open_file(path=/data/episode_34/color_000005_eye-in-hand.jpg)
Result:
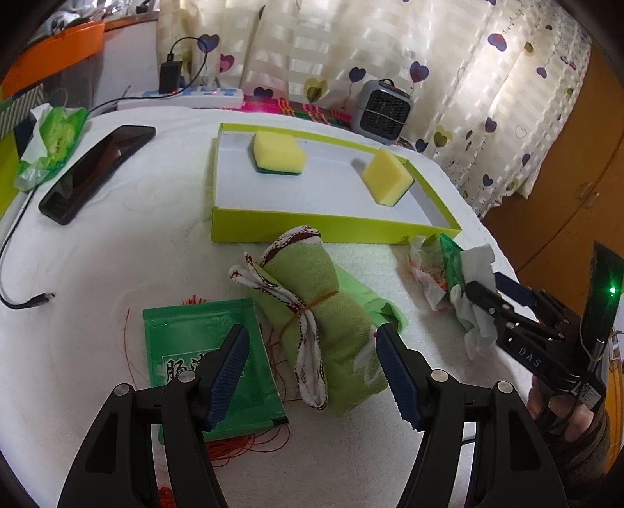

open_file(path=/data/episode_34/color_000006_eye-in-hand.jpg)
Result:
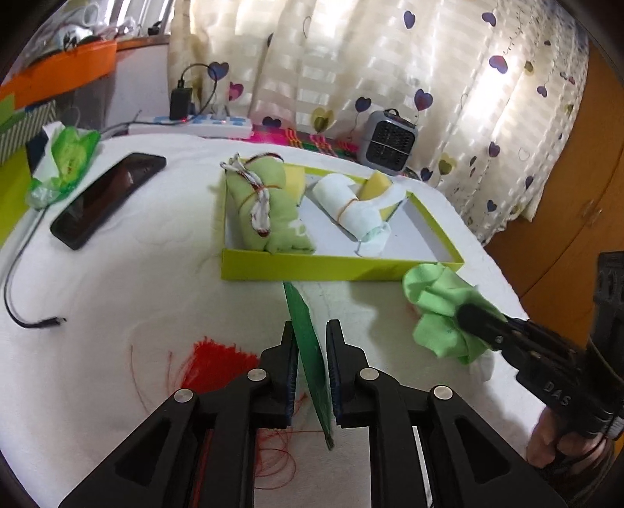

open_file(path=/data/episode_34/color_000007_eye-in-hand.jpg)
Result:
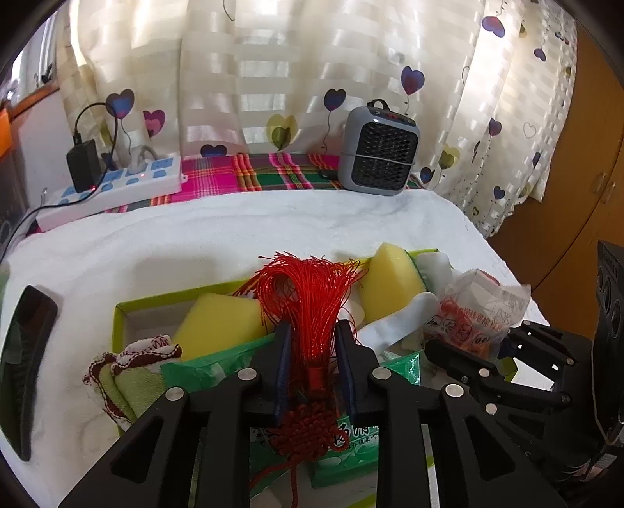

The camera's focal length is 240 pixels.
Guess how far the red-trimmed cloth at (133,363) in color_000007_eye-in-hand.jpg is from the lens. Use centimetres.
The red-trimmed cloth at (133,363) in color_000007_eye-in-hand.jpg sits about 7.0 centimeters away.
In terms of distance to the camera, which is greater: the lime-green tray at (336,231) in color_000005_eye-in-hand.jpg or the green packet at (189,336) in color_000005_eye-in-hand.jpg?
Farther: the lime-green tray
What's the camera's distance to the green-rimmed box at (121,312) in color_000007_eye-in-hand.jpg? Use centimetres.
Looks like 11.5 centimeters.
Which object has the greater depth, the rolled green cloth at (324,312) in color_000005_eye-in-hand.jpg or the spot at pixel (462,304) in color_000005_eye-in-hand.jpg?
The spot at pixel (462,304) in color_000005_eye-in-hand.jpg is further away.
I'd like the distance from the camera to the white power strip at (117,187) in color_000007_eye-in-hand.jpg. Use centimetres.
Roughly 22.8 centimeters.
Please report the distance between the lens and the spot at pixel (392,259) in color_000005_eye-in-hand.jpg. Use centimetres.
The spot at pixel (392,259) in color_000005_eye-in-hand.jpg sits about 22.9 centimeters away.
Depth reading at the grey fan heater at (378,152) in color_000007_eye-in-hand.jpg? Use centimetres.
Looks like 30.4 centimeters.
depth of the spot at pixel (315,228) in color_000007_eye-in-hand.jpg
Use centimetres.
Around 25.6 centimeters.
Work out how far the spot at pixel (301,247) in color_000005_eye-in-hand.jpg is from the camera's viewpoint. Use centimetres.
Roughly 13.7 centimeters from the viewpoint.
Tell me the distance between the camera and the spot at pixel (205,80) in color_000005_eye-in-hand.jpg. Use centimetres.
Maybe 35.1 centimeters.
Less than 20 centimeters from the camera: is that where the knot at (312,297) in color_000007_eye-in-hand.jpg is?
yes
